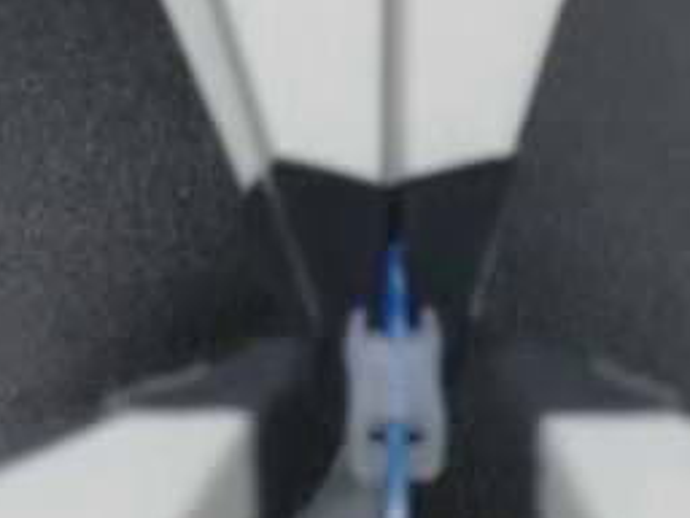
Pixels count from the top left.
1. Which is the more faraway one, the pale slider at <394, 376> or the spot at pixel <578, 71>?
the spot at pixel <578, 71>
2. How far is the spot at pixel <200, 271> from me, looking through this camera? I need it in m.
around 0.320 meters
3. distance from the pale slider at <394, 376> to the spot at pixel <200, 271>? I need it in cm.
around 17.9 centimeters
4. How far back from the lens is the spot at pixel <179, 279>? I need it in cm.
around 31.8 centimeters
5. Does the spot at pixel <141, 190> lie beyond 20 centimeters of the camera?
yep
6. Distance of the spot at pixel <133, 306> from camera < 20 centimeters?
nope
